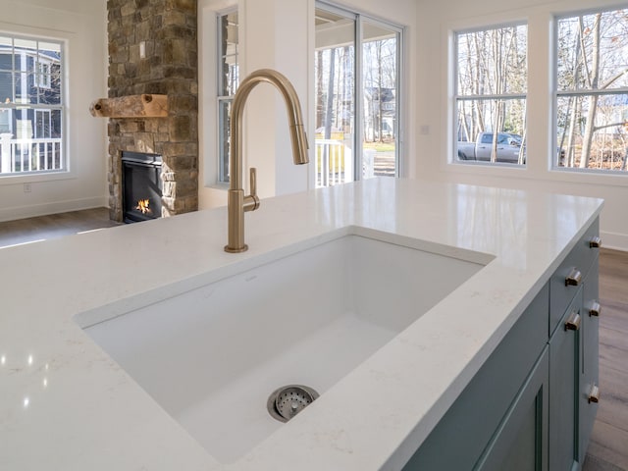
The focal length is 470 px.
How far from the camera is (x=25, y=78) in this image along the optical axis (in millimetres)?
5879

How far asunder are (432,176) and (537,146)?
3.98 feet

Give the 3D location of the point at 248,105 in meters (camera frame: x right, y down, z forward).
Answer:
(-0.58, -1.16, 4.17)

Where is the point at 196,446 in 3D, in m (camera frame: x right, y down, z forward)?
(-0.11, 0.20, 0.44)

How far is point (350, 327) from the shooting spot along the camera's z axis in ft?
4.04

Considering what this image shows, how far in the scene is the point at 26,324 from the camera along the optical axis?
27.4 inches

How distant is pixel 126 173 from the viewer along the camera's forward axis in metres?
5.67

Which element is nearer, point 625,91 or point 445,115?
point 625,91

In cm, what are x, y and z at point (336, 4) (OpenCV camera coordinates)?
(21, -219, 443)

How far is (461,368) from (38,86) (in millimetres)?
6884

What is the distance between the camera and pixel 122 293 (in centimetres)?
80

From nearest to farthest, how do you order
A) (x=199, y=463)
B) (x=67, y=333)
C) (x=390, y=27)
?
1. (x=199, y=463)
2. (x=67, y=333)
3. (x=390, y=27)

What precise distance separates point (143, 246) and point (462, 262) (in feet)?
2.44

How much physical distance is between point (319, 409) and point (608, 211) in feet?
15.8

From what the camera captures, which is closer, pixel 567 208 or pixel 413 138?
pixel 567 208

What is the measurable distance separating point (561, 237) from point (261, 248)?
0.73m

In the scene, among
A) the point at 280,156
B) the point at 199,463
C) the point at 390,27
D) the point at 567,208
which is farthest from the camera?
the point at 390,27

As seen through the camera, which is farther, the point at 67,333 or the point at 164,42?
the point at 164,42

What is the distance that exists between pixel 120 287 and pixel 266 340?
36 cm

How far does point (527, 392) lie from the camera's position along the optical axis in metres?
0.91

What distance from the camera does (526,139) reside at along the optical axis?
484cm

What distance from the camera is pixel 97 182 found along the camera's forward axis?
6.61 meters

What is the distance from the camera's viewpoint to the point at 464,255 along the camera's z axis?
1.08 meters
